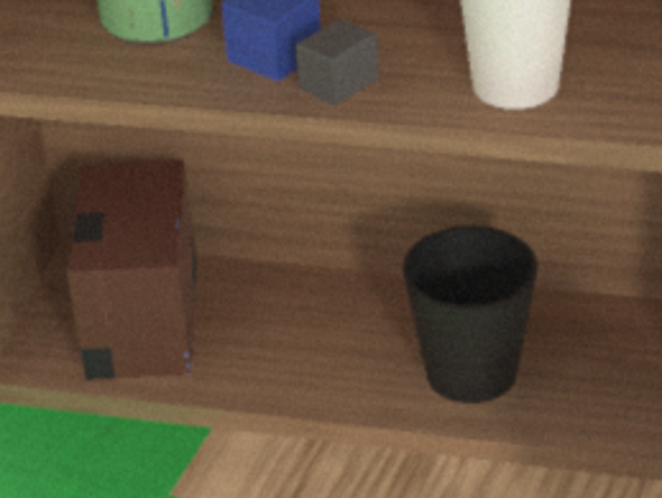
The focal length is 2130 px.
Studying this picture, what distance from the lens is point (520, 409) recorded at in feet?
4.241

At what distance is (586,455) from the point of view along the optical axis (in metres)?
1.261

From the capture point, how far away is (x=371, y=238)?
1393mm

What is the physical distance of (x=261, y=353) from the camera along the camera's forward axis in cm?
134.8

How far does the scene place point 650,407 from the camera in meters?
1.288

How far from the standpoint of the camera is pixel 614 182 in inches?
52.05

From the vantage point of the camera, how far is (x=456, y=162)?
1340mm

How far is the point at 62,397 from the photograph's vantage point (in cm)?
133.3

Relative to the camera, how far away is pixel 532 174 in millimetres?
1333
